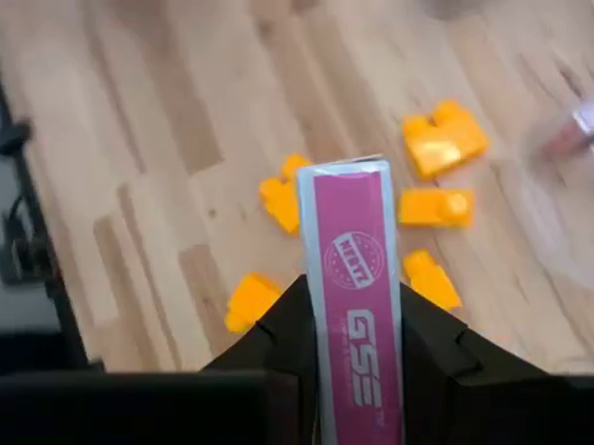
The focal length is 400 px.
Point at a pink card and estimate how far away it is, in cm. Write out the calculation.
Position in the image: (352, 297)
Endpoints: (312, 308), (399, 299)
Apparent size = √((399 - 312)² + (308 - 299)²) = 87 px
Actual size ≈ 1.8 cm
Distance from the camera = focal length · actual size / apparent size = 400 · 1.8 / 87 = 8.3 cm
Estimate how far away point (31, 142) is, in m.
0.49
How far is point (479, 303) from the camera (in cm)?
37.9
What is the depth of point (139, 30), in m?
0.48
